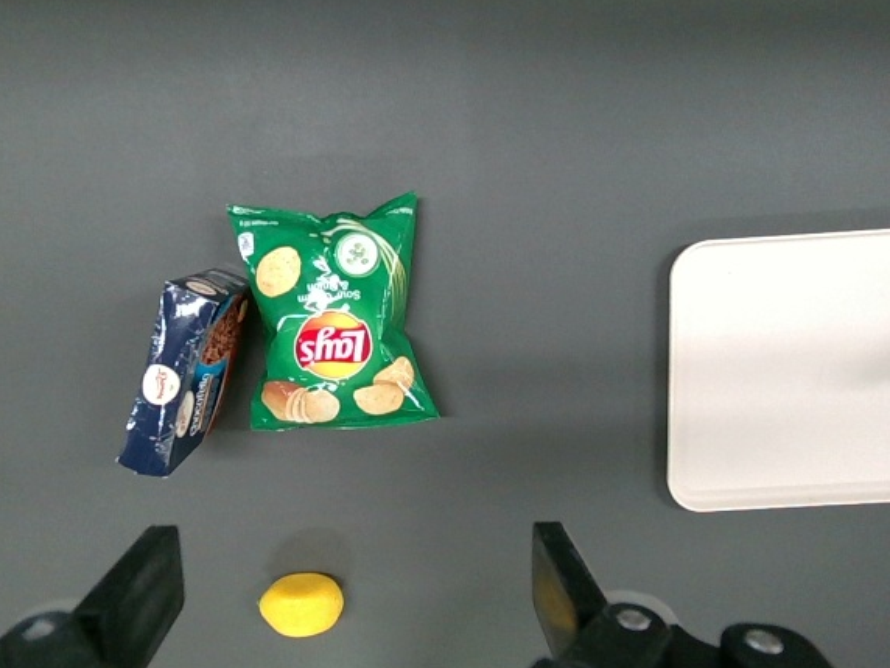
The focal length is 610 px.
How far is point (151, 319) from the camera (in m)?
0.542
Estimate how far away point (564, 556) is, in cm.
12.1
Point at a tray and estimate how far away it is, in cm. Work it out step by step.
Location: (781, 316)
Endpoints: (778, 237), (778, 506)
Apparent span = 506 - 237 = 269 px
Physical span ≈ 25.7 cm
Depth = focal length × physical span / apparent span = 610 × 25.7 / 269 = 58.3 cm
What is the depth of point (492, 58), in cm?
50.5
